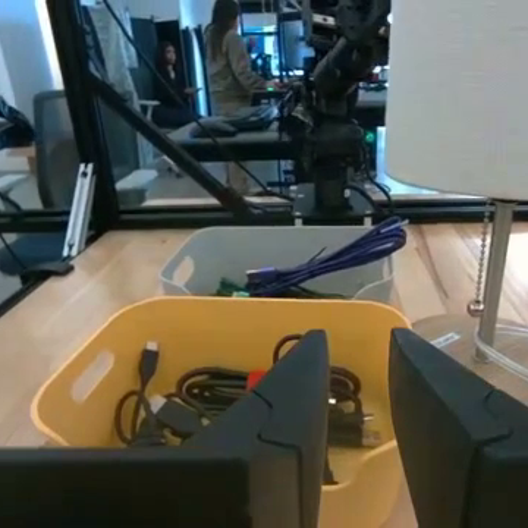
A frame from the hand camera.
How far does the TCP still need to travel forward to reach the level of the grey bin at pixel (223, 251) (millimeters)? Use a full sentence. The forward offset of the grey bin at pixel (223, 251) from the gripper's fingertips along the approach axis is 374mm.
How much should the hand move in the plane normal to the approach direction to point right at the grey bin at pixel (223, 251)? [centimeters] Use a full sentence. To line the gripper up with the grey bin at pixel (223, 251) in its own frame, it should move 10.8cm left and 10.3cm down.
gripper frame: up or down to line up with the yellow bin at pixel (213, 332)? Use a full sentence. To aim directly at the yellow bin at pixel (213, 332), the end effector must shift, in its own frame, down.
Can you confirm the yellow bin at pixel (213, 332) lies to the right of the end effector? Nope
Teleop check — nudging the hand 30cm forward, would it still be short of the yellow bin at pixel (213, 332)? Nope
